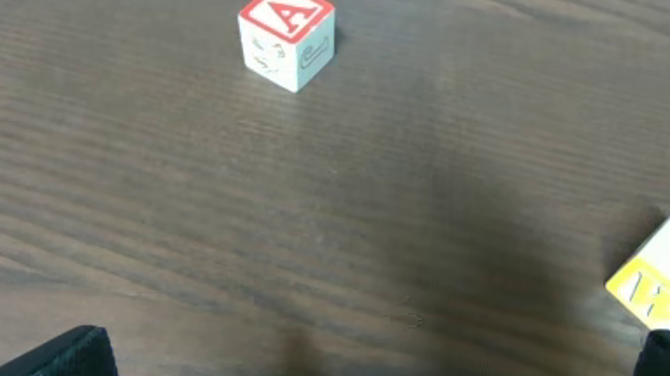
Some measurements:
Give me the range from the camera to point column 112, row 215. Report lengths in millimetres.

217 millimetres

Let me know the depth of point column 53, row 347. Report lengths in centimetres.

8.7 centimetres

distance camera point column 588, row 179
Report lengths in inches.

9.1 inches

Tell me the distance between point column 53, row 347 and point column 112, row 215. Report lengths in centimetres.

13.8 centimetres

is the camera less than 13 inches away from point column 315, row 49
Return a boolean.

True

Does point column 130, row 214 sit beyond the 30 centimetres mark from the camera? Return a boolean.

False

